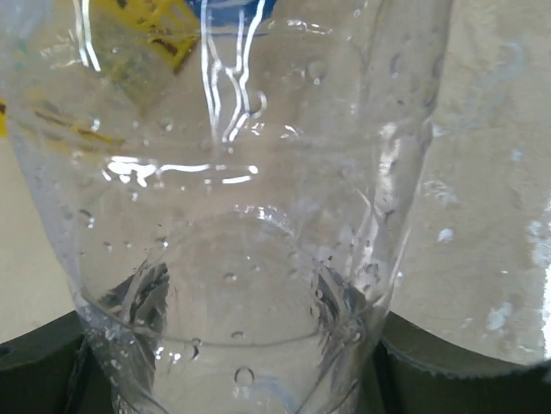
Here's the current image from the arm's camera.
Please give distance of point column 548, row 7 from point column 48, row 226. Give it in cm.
48.5 cm
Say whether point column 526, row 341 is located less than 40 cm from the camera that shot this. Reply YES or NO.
YES
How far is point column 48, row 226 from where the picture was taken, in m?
0.411 m
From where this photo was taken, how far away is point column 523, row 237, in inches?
10.0 in
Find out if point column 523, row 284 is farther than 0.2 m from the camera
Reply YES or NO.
YES
